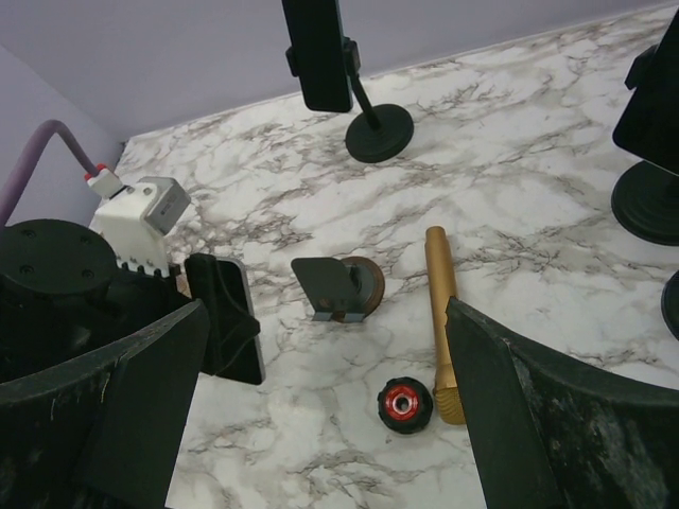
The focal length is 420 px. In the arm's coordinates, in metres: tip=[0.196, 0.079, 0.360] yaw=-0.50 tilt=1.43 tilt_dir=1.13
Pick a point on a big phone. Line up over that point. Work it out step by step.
Big phone: at (314, 21)
Spot straight below the gripper: (465, 437)
Gap right in the image ≈ -0.071 m
Gap up in the image ≈ 0.418 m
Image right, in the arm's axes = (cos(yaw), sin(yaw)) = (cos(-0.50), sin(-0.50)) = (0.878, -0.479)
Image up, in the arm's axes = (-sin(yaw), cos(yaw)) = (0.479, 0.878)
Move = gap right × image right + gap up × image up = -0.071 × (0.878, -0.479) + 0.418 × (0.479, 0.878) = (0.138, 0.401) m
Target = tip + move = (0.196, 0.079) + (0.138, 0.401) = (0.334, 0.480) m
Distance to move = √(0.138² + 0.401²) = 0.424 m
Lined up before moving (within 0.02 m)? 0.424 ≥ 0.02, so no
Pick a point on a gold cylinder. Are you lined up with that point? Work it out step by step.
Gold cylinder: at (437, 248)
Spot straight below the gripper: (465, 437)
Gap right in the image ≈ 0.003 m
Gap up in the image ≈ 0.211 m
Image right, in the arm's axes = (cos(yaw), sin(yaw)) = (cos(-0.50), sin(-0.50)) = (0.878, -0.479)
Image up, in the arm's axes = (-sin(yaw), cos(yaw)) = (0.479, 0.878)
Move = gap right × image right + gap up × image up = 0.003 × (0.878, -0.479) + 0.211 × (0.479, 0.878) = (0.104, 0.184) m
Target = tip + move = (0.196, 0.079) + (0.104, 0.184) = (0.300, 0.263) m
Distance to move = √(0.104² + 0.184²) = 0.211 m
Lined up (within 0.02 m)? 0.211 ≥ 0.02, so no
